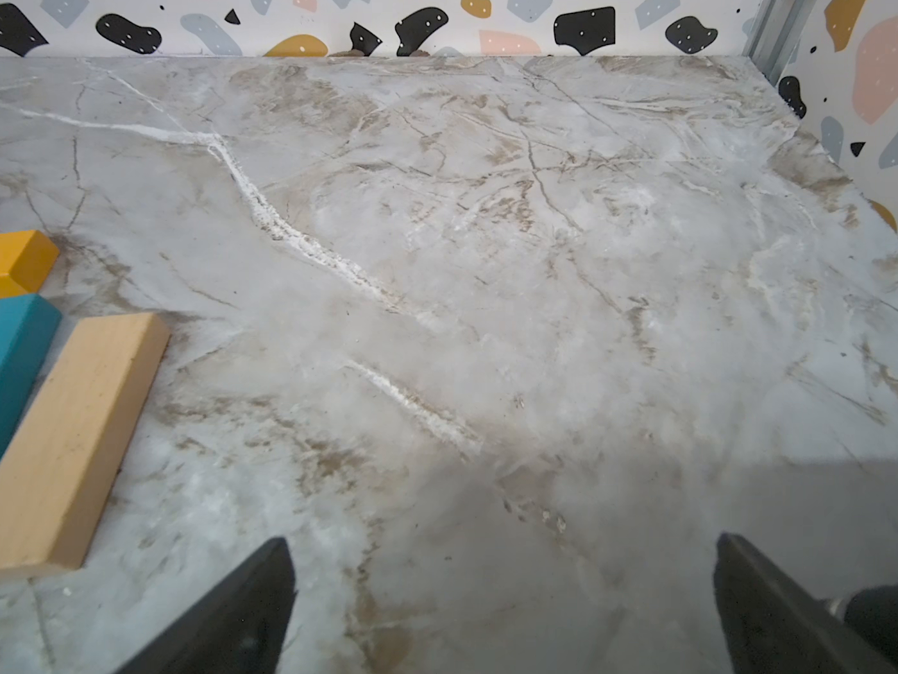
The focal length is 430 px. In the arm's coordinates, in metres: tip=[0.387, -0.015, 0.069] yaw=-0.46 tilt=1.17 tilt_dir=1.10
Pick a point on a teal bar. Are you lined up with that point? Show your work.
Teal bar: at (17, 322)
Spot straight below the gripper: (505, 605)
Offset right in the picture ≈ -0.199 m
Offset up in the picture ≈ 0.086 m
Picture right, in the arm's axes = (cos(yaw), sin(yaw)) = (cos(-0.46), sin(-0.46)) = (0.896, -0.444)
Picture up, in the arm's axes = (-sin(yaw), cos(yaw)) = (0.444, 0.896)
Move = offset right · picture right + offset up · picture up = -0.199 · (0.896, -0.444) + 0.086 · (0.444, 0.896) = (-0.140, 0.165) m
New position = tip + move = (0.387, -0.015) + (-0.140, 0.165) = (0.247, 0.150) m
Distance to move = √((-0.140)² + 0.165²) = 0.216 m
Lined up (within 0.02 m)? 0.216 ≥ 0.02, so no
